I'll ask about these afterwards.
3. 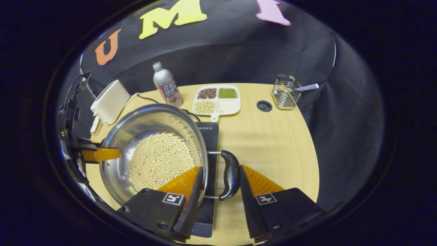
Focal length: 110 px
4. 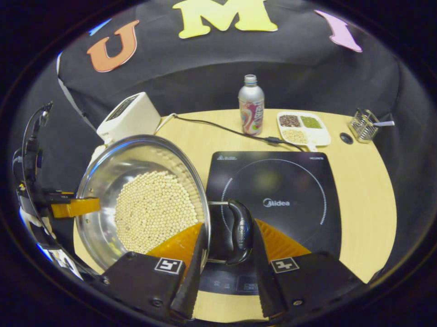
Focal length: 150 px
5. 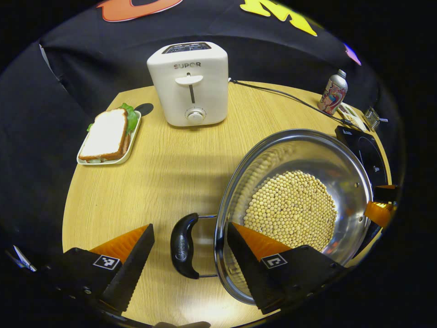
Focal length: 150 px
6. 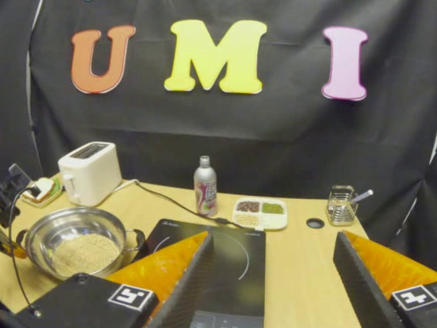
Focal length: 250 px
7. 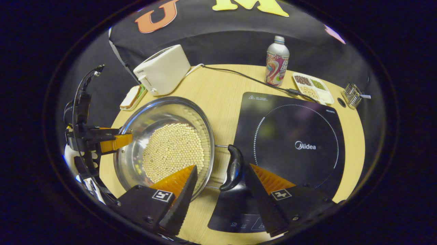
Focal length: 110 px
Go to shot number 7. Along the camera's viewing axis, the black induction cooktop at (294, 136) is 0.171 m out.
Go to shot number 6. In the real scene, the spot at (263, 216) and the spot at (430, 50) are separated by 0.915 m, point to point.
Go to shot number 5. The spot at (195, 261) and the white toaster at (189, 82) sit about 0.279 m from each other.
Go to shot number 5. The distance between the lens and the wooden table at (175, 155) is 0.241 m.
